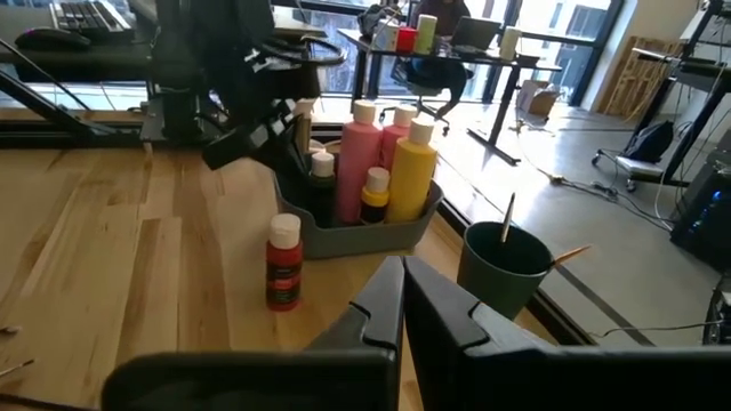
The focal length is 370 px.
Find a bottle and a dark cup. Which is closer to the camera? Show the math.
Bottle: pixel (415, 158), depth ≈ 42.3 cm
Dark cup: pixel (516, 275), depth ≈ 30.9 cm
Comparison: 30.9 < 42.3
Closer: dark cup
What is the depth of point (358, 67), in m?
2.567
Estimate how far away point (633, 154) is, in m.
3.197
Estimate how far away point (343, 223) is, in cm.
49.0
